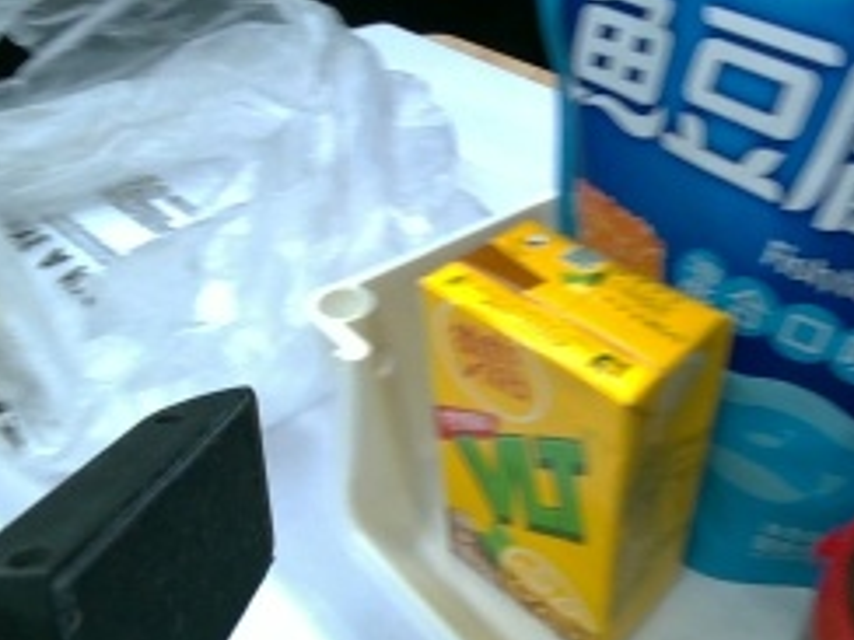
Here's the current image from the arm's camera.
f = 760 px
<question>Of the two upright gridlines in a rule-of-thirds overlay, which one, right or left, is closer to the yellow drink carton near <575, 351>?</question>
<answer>right</answer>
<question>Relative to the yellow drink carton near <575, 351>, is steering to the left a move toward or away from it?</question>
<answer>away from</answer>
